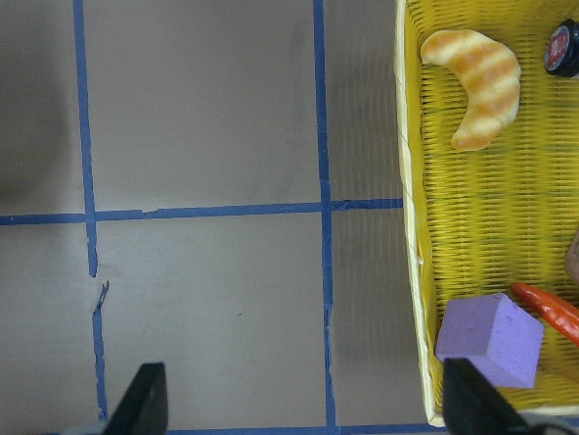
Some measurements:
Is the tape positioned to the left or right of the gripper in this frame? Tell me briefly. Left, as far as I can tell.
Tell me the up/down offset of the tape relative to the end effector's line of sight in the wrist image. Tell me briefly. Nudge it 0.012 metres up.
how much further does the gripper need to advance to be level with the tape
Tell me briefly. 0.315 metres or so.
